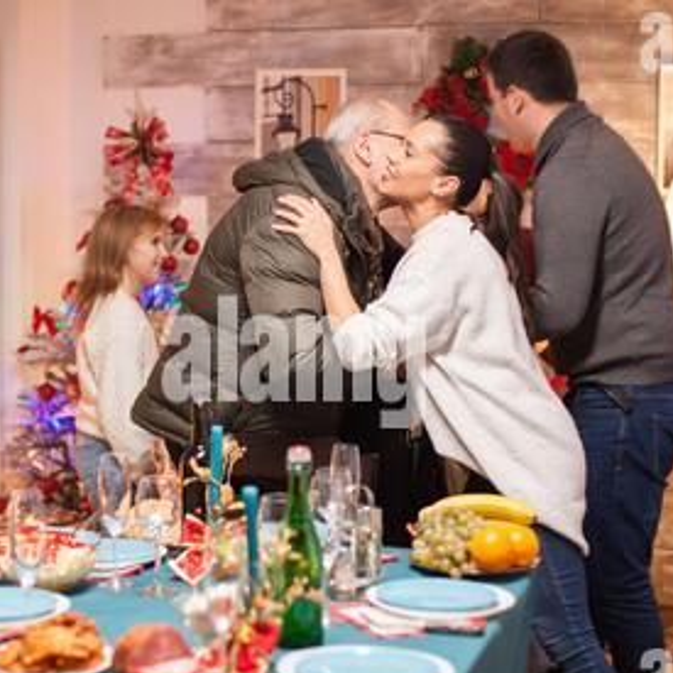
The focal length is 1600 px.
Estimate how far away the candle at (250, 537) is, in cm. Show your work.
Edges: (250, 485), (251, 587)
True size ≈ 15.9 cm
Size in the image = √((251 - 250)² + (587 - 485)²) = 102 px
Depth = focal length · true size / size in the image = 1600 · 15.9 / 102 = 249.4 cm
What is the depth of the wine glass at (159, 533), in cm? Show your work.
Edges: (157, 474), (157, 595)
True size ≈ 22.6 cm
Size in the image = 595 - 474 = 121 px
Depth = focal length · true size / size in the image = 1600 · 22.6 / 121 = 298.8 cm
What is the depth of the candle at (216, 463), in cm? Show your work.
Edges: (217, 424), (215, 511)
True size ≈ 17.0 cm
Size in the image = √((217 - 215)² + (511 - 424)²) = 87 px
Depth = focal length · true size / size in the image = 1600 · 17.0 / 87 = 312.6 cm
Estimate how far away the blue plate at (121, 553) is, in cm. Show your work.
Edges: (94, 553), (156, 553)
True size ≈ 11.7 cm
Size in the image = 156 - 94 = 62 px
Depth = focal length · true size / size in the image = 1600 · 11.7 / 62 = 301.9 cm
